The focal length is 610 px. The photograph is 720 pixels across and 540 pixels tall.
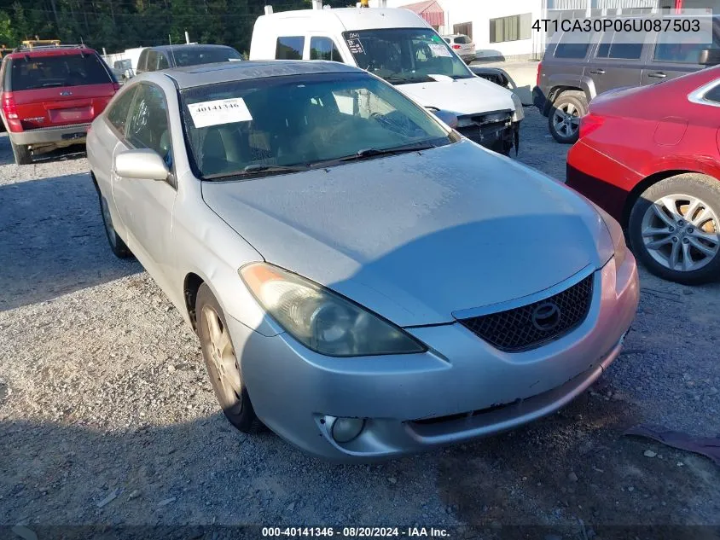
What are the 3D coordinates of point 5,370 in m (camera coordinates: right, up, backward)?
(-2.09, -0.59, -3.60)

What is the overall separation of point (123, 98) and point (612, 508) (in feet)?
14.1

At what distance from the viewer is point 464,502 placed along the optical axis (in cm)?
241

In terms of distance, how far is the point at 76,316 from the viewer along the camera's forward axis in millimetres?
4260

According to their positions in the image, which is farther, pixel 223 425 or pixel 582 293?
pixel 223 425

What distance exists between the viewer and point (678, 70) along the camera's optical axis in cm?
759

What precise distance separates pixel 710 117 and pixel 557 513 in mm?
2884

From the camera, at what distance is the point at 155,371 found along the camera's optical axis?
11.4 feet

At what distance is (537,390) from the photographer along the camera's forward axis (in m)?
2.27

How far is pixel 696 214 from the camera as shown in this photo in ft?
13.1

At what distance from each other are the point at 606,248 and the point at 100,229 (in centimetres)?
516

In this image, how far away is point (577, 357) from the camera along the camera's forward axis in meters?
2.35

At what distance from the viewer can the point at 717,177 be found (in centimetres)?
386

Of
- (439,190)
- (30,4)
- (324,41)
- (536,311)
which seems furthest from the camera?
(30,4)

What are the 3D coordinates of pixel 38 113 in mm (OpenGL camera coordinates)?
(-5015, 2437, -9535)

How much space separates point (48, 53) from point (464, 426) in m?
10.4

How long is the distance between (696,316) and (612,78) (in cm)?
568

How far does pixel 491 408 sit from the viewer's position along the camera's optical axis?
7.39ft

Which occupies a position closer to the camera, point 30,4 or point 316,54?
point 316,54

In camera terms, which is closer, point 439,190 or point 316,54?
point 439,190

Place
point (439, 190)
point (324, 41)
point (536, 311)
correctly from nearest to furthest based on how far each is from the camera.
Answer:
point (536, 311)
point (439, 190)
point (324, 41)

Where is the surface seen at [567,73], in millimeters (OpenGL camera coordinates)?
(3054, 2885, -8987)

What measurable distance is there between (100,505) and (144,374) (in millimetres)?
1035
